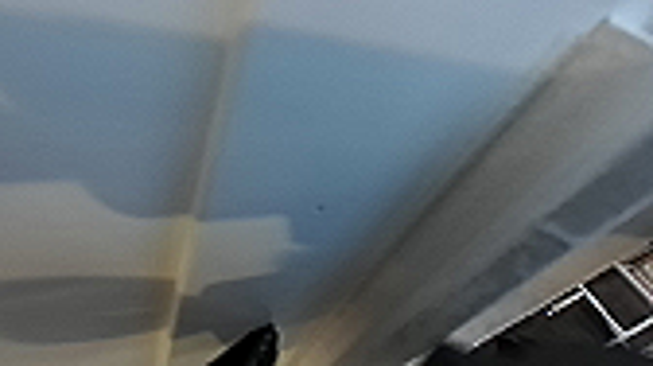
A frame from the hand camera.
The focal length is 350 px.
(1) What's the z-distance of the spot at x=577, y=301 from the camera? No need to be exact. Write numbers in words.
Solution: One hundred seventy centimetres
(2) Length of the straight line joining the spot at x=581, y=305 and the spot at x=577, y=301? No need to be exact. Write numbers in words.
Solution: Three centimetres
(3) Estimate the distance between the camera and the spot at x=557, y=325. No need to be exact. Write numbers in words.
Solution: One hundred sixty-five centimetres
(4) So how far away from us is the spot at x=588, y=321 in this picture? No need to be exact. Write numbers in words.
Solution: One hundred sixty-eight centimetres
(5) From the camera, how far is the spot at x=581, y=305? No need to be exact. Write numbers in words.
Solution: One hundred seventy-one centimetres
